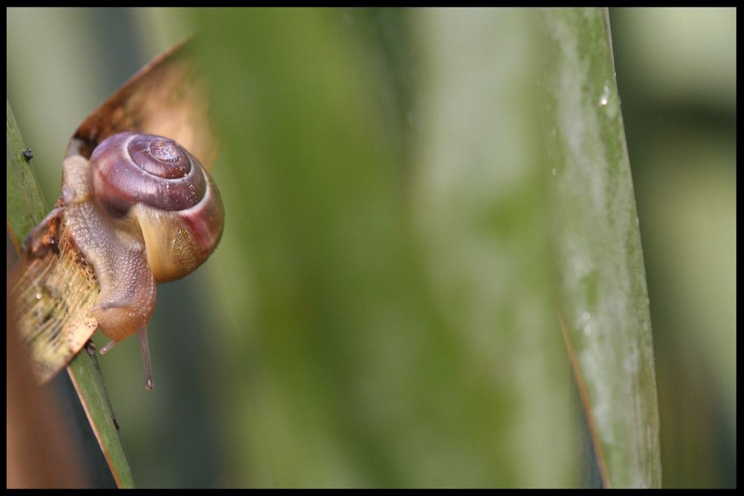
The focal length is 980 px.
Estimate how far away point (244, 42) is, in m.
0.076
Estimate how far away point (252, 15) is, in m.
0.076
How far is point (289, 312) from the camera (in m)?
0.076
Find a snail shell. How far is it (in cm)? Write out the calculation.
Position in the image: (160, 199)
Opposite edges: (109, 137), (206, 259)
Size in the image = sqrt((206 - 109)^2 + (259 - 137)^2) = 156 px
Physical size: about 1.9 cm
Depth = focal length * physical size / size in the image = 980 * 1.9 / 156 = 11.9 cm
